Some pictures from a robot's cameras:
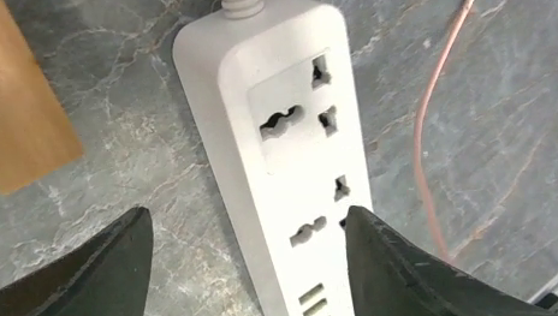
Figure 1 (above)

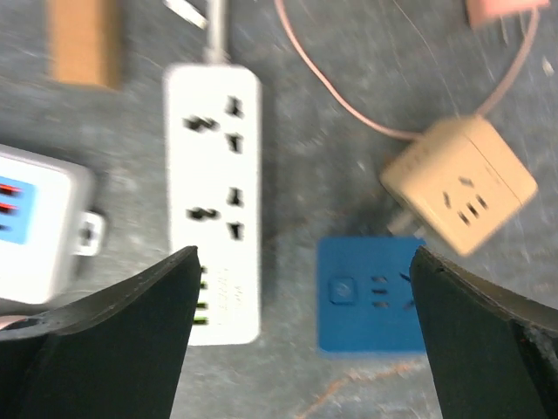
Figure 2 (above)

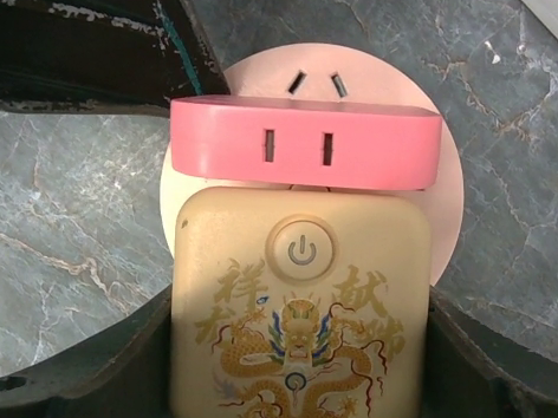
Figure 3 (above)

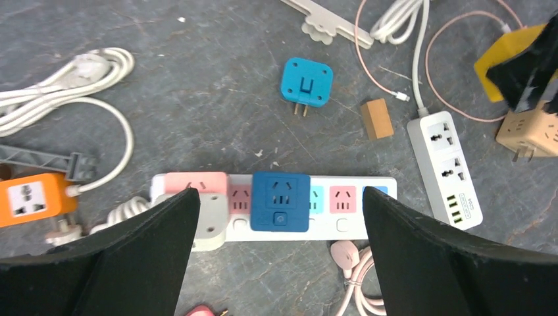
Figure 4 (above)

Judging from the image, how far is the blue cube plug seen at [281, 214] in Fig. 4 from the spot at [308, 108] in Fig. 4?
around 16.5 centimeters
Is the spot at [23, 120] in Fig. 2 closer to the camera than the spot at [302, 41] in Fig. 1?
no
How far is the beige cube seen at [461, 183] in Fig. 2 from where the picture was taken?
around 18.9 centimeters
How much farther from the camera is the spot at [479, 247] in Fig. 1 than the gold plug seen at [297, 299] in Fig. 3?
23.8 centimeters
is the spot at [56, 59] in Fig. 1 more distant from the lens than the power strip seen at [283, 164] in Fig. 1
no
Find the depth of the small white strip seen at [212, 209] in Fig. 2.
around 21.5 centimeters
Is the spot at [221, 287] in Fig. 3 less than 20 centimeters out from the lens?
yes
